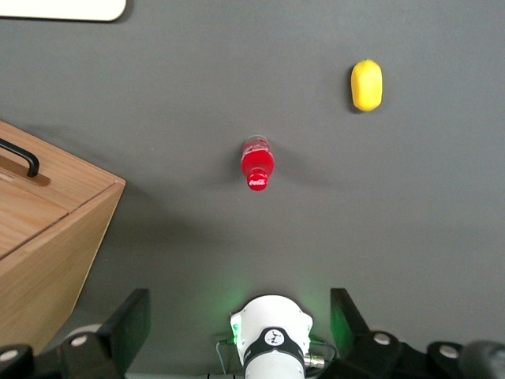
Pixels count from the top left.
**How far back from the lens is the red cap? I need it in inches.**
Roughly 15.6 in from the viewpoint.

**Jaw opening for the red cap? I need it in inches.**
Probably around 1.1 in.

